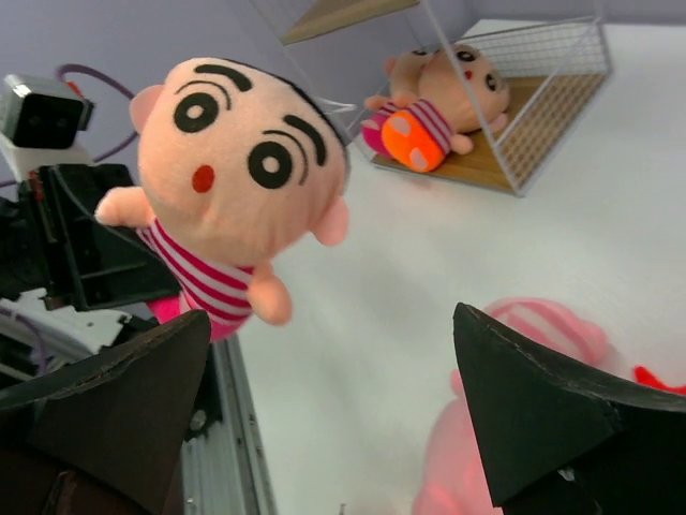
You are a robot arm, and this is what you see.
<question>How far away from the viewer does point (226, 420) sit in centimeters?</question>
<answer>56.5 centimeters</answer>
<question>How far away from the viewer does point (182, 113) sit in centimeters?</question>
<answer>20.0 centimeters</answer>
<question>How far away from the viewer does point (661, 340) sit in centimeters?</question>
<answer>31.7 centimeters</answer>
